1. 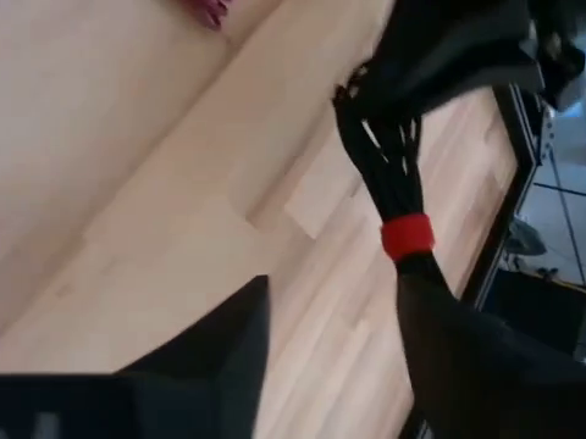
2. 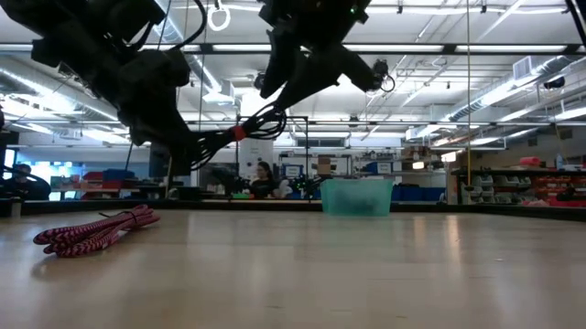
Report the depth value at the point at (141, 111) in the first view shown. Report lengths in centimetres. 21.7cm
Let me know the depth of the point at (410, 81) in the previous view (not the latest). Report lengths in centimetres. 17.4cm
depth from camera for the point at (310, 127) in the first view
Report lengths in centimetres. 29.6cm
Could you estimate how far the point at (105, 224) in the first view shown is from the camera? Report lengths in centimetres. 21.1cm
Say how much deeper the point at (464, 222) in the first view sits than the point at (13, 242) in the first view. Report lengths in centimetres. 28.3cm
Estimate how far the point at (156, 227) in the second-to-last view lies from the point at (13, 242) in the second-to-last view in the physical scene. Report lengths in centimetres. 6.8cm
